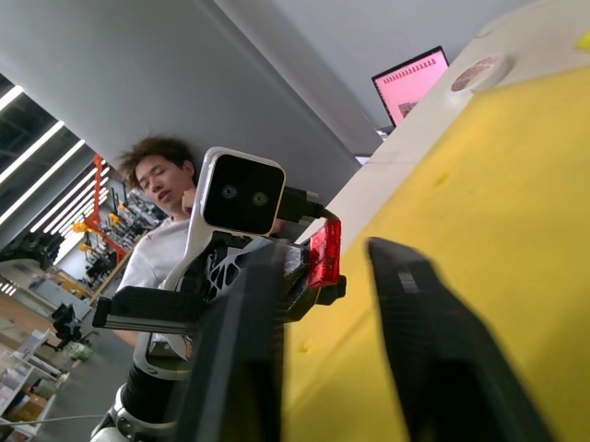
Depth of the spot at pixel [152, 259] minus depth of the spot at pixel [137, 402]?
A. 0.35 m
B. 0.66 m

B

Say which is nearer to the lens: the spot at pixel [175, 182] or the spot at pixel [189, 319].
A. the spot at pixel [189, 319]
B. the spot at pixel [175, 182]

A

does the spot at pixel [171, 379] sit closer to the lens than the spot at pixel [158, 153] does
A. Yes
B. No

A

